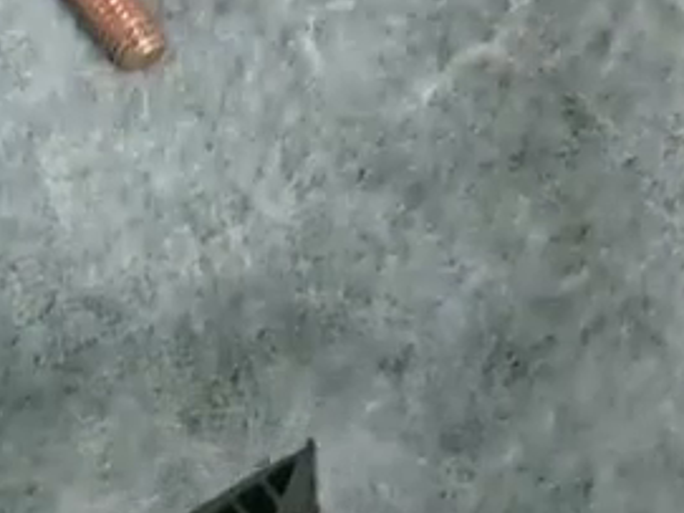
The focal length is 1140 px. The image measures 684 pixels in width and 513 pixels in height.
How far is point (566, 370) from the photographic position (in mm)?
194

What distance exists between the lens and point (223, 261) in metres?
0.189

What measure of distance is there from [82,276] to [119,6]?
0.147 ft

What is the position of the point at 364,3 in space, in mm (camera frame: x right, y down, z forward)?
(4, -45, 205)

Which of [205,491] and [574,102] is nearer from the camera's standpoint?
[205,491]

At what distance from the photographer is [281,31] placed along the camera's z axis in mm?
201

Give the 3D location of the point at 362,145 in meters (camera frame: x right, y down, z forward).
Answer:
(0.004, -0.019, 0.198)

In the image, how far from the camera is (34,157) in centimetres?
18.8

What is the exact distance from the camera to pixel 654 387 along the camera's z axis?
19.6 cm

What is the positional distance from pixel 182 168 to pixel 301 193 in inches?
0.79

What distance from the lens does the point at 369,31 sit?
0.204m

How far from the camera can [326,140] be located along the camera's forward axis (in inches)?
7.76

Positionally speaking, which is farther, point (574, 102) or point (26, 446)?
point (574, 102)

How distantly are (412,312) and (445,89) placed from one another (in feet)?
0.135

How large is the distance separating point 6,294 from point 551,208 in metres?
0.093

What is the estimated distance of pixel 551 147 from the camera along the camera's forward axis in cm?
20.4

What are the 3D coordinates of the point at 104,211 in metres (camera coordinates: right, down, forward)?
(-0.038, -0.007, 0.188)

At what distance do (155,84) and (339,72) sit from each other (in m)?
0.032

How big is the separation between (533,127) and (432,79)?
0.020m

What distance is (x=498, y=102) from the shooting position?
205 millimetres
